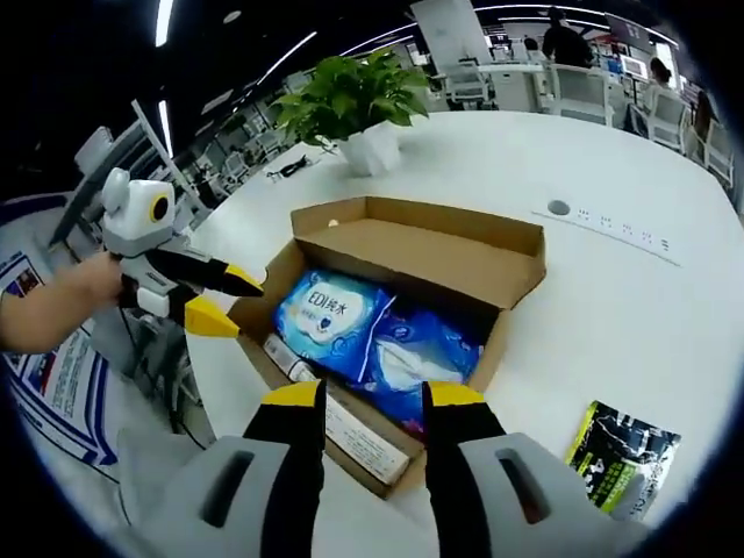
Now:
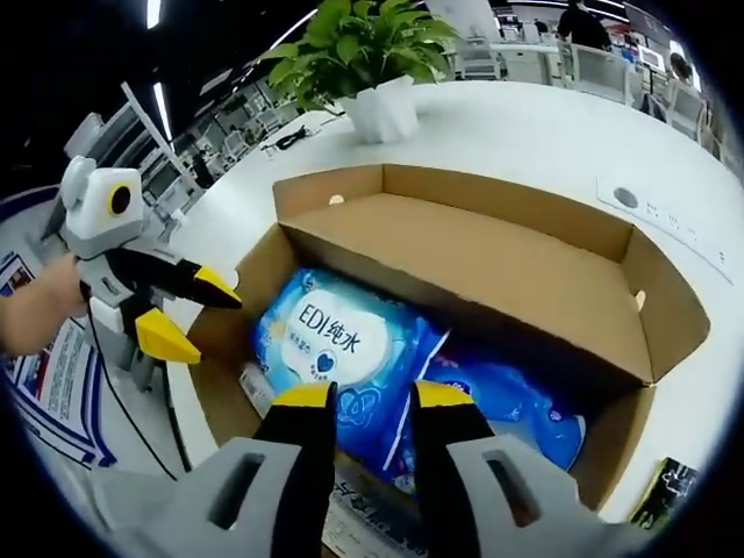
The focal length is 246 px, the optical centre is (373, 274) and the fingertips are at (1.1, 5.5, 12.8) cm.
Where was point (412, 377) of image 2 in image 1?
[373, 322]
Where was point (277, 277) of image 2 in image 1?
[292, 276]
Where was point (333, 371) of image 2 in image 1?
[330, 326]
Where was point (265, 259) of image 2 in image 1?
[285, 263]
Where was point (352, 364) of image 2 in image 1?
[342, 321]
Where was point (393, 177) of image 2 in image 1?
[374, 207]
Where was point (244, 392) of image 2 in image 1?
[267, 353]
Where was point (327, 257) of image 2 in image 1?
[328, 260]
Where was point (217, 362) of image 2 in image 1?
[250, 334]
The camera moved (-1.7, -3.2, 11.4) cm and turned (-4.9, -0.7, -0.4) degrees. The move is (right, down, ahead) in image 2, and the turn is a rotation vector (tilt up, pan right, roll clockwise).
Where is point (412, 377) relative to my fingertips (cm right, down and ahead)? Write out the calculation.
Match in image 1: (373, 322)
Lens distortion: too large to triangulate
Depth by eye ≈ 12.8 cm
Right of the camera ≈ 2.2 cm
Down from the camera ≈ 5.8 cm
Offset = (right, down, depth) - fingertips = (2.2, 5.8, 12.8) - (1.1, 5.5, 12.8) = (1.1, 0.3, 0.0) cm
Between the fingers? yes
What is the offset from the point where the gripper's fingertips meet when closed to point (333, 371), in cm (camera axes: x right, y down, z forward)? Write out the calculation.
Match in image 1: (330, 326)
Lens distortion: too large to triangulate
Depth by eye ≈ 16.0 cm
Right of the camera ≈ -2.8 cm
Down from the camera ≈ 6.8 cm
Offset = (right, down, depth) - fingertips = (-2.8, 6.8, 16.0) - (1.1, 5.5, 12.8) = (-3.9, 1.3, 3.2) cm
Between the fingers? no
